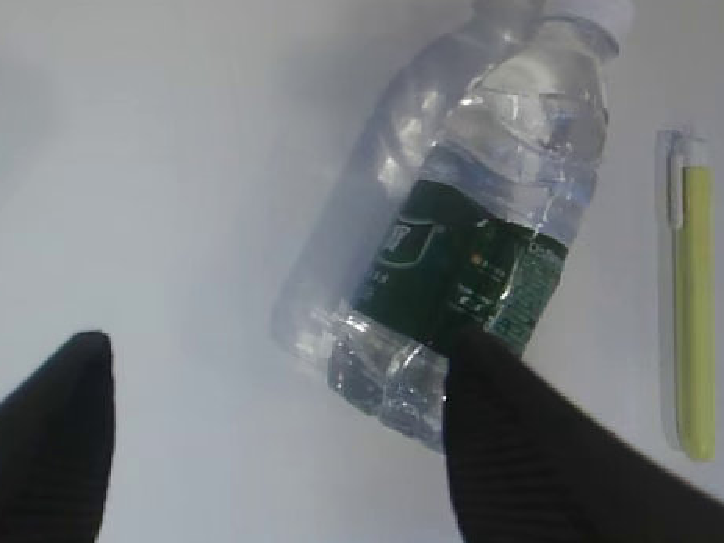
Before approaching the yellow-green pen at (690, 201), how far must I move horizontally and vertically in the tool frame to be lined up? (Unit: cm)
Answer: The in-plane displacement from the gripper axis to the yellow-green pen at (690, 201) amounts to 16.8 cm right and 4.6 cm down.
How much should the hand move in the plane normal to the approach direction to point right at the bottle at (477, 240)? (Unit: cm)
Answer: Aligning the claw with the bottle at (477, 240) in the gripper's frame takes 6.8 cm right and 3.7 cm down.
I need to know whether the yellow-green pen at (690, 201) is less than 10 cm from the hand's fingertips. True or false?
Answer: false
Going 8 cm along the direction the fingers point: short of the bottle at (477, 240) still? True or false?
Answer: true
